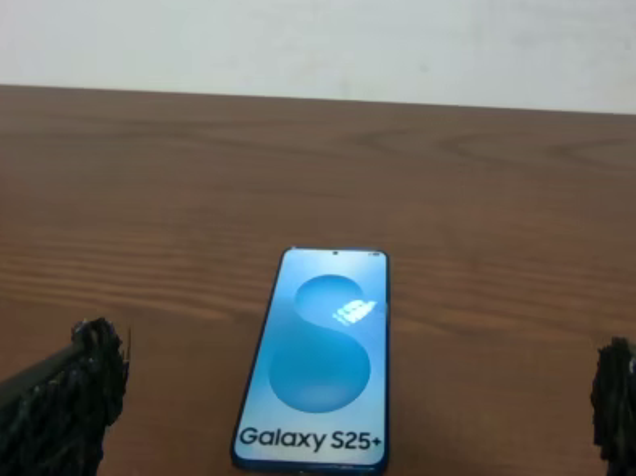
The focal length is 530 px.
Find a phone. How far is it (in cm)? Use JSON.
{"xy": [310, 428], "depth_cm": 25.6}
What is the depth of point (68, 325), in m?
0.318
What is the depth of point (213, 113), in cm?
58.1
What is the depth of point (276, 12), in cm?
57.0
